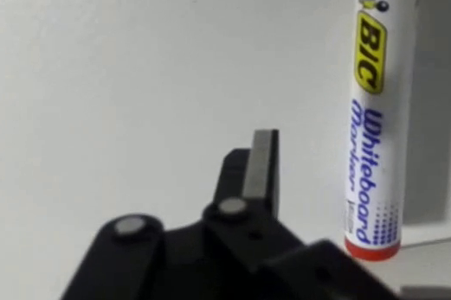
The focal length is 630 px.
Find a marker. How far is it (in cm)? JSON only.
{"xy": [384, 9], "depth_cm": 17.6}
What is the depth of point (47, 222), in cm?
24.4
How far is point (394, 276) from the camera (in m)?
0.237
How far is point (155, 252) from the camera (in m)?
0.107
